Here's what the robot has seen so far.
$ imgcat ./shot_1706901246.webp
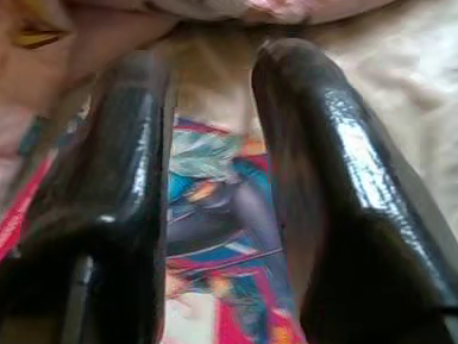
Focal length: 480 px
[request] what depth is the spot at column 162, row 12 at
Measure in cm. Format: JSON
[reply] {"value_cm": 37.5}
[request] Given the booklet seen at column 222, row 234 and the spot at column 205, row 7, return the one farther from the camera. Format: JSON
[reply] {"value": "spot at column 205, row 7"}
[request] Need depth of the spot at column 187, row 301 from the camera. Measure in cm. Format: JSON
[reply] {"value_cm": 27.4}
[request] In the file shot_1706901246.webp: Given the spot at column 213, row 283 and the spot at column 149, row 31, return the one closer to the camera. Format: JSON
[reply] {"value": "spot at column 213, row 283"}
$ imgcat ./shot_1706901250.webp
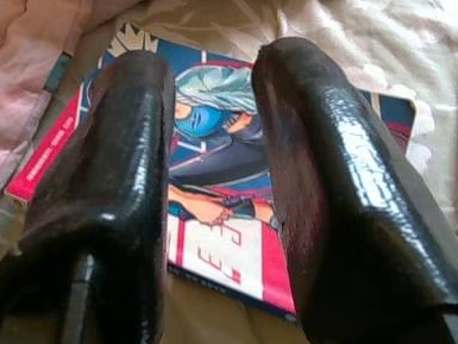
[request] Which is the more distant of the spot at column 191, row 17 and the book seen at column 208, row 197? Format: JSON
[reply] {"value": "spot at column 191, row 17"}
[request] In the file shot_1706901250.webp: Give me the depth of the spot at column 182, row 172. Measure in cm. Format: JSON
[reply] {"value_cm": 28.2}
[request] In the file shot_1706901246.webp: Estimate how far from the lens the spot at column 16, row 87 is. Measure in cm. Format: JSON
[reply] {"value_cm": 33.2}
